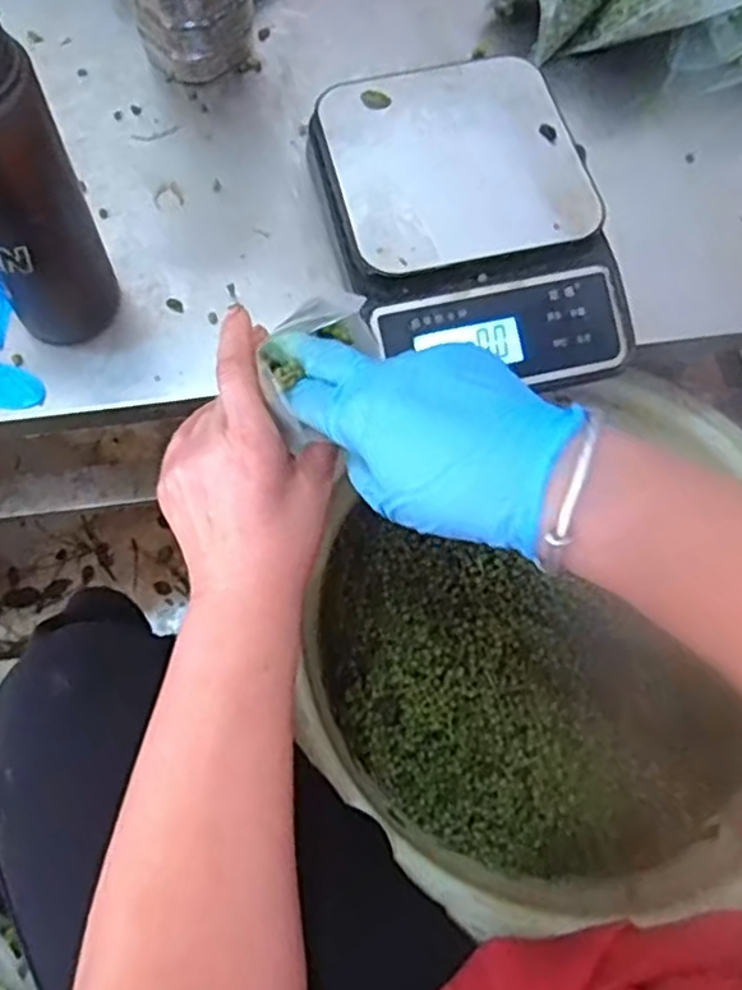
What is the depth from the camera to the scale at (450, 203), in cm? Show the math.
Opposite edges: (458, 62), (535, 387)
True size across the line of sight ≈ 20.2 cm
Apparent size = sqrt((535 - 458)^2 + (387 - 62)^2) = 334 px
Focal length ≈ 770 px
Distance = focal length * true size / apparent size = 770 * 20.2 / 334 = 46.6 cm
